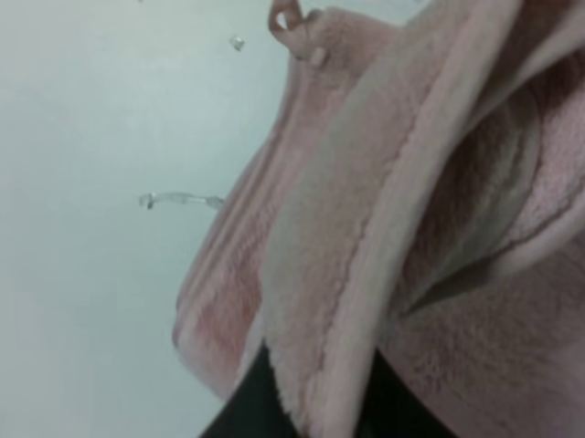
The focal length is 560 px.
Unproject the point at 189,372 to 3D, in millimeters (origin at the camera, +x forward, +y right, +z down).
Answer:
(274, -51, 74)

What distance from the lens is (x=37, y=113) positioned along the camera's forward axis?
297 mm

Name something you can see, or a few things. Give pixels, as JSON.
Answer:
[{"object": "towel", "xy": [379, 275]}]

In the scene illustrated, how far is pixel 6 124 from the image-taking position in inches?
11.84

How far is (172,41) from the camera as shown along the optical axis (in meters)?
0.283

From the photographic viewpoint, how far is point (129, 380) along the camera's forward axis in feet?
0.917

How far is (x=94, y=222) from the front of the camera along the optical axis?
0.287 meters

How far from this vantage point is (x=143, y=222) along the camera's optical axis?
28.1 centimetres

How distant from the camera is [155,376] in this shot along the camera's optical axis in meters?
0.277

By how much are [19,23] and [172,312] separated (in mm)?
177

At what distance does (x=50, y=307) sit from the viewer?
0.291 metres

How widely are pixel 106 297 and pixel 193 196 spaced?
0.068 meters

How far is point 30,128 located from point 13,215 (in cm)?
4.7

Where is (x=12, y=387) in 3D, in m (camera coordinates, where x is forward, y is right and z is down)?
(0.295, -0.148, 0.087)

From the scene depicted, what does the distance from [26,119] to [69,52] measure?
4.2 centimetres
